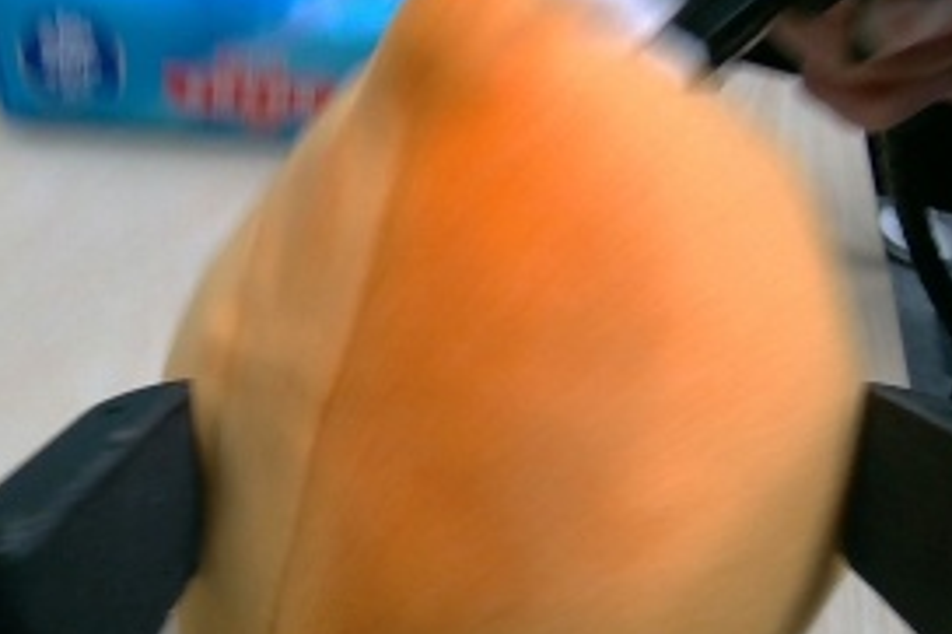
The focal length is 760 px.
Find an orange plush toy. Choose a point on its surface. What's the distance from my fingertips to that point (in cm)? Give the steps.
Where the fingertips would meet: pixel (519, 418), depth ≈ 11.4 cm
Orange plush toy: pixel (512, 355), depth ≈ 7.1 cm
Forward = object depth − fingertip depth = 7.1 − 11.4 = -4.3 cm
Right of the fingertips ≈ -0.4 cm
Down from the fingertips ≈ -0.9 cm
Distance = √(forward² + right² + down²) = √((-4.3)² + (-0.4)² + (-0.9)²) = 4.4 cm
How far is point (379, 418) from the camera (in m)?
0.07
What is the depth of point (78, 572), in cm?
6.4
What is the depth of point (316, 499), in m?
0.07
